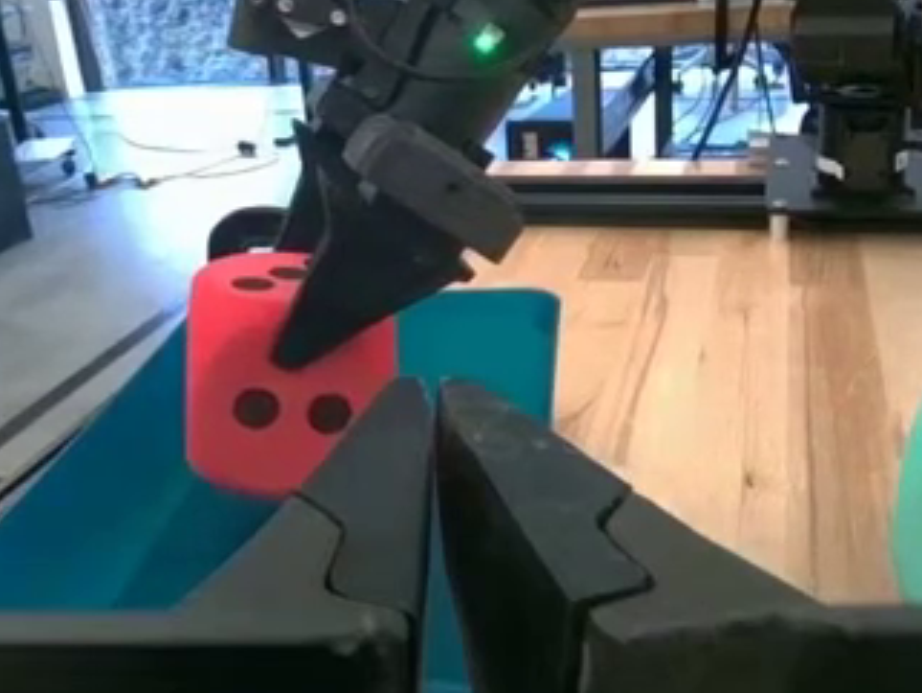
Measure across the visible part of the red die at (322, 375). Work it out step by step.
Physical size ~ 7.6 cm
Endpoints: (191, 375), (394, 375)
Size in the image = 394 - 191 = 203 px
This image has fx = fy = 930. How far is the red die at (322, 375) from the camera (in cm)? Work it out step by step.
Depth = focal length * physical size / size in the image = 930 * 7.6 / 203 = 34.8 cm
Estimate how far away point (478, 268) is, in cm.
67.4
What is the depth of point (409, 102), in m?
0.33
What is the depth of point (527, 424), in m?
0.09
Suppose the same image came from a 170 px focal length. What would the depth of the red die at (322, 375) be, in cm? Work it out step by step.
Depth = focal length * physical size / size in the image = 170 * 7.6 / 203 = 6.4 cm
